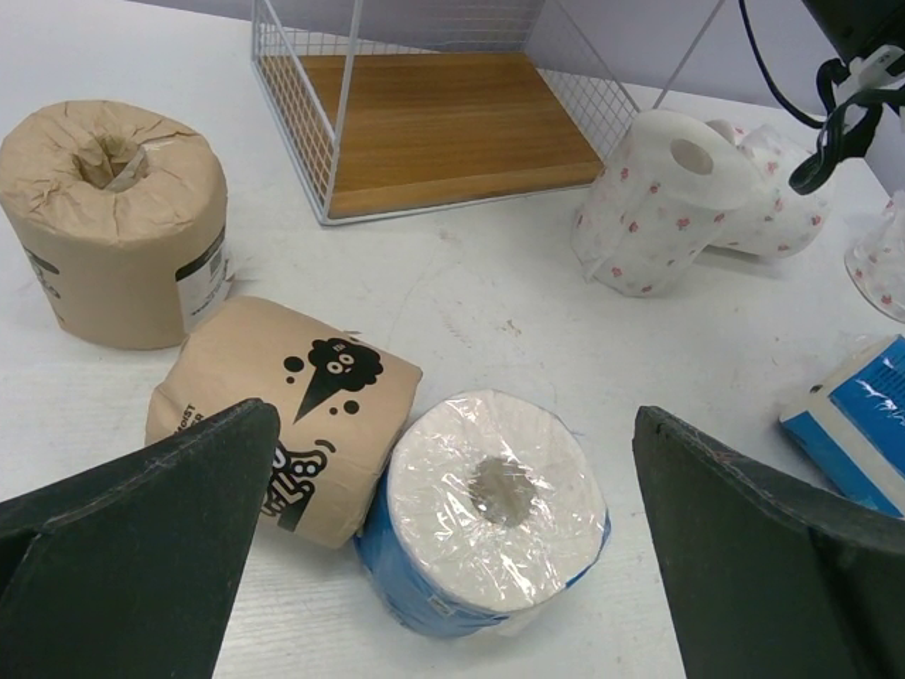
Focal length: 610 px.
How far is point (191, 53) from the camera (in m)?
0.537
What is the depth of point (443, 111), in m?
0.581
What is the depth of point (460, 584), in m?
0.269
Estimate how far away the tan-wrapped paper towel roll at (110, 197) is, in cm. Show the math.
Physical size ≈ 14.0 cm
Opposite edges: (109, 102), (113, 345)
Apparent size = √((113 - 109)² + (345 - 102)²) = 243 px
Distance = focal length × physical size / apparent size = 610 × 14.0 / 243 = 35.1 cm
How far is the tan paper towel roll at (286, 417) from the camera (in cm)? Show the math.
Physical size ≈ 11.1 cm
Opposite edges: (174, 366), (385, 463)
Apparent size = √((385 - 174)² + (463 - 366)²) = 232 px
Distance = focal length × physical size / apparent size = 610 × 11.1 / 232 = 29.2 cm
